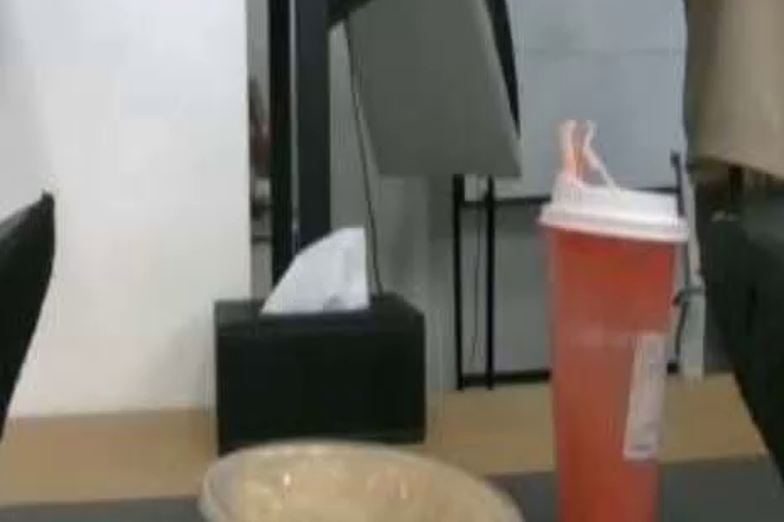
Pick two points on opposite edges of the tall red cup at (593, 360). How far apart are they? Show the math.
Real span ≈ 6.9 cm
Edges: (551, 360), (666, 360)
Span in pixels = 666 - 551 = 115 px
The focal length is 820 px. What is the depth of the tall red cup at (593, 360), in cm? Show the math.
Distance from the camera = focal length * real span / span in pixels = 820 * 6.9 / 115 = 49.2 cm
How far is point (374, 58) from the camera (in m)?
2.037
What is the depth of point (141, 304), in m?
0.895
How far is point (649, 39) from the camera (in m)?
2.863
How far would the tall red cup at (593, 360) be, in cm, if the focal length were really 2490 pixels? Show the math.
Distance from the camera = focal length * real span / span in pixels = 2490 * 6.9 / 115 = 149.4 cm
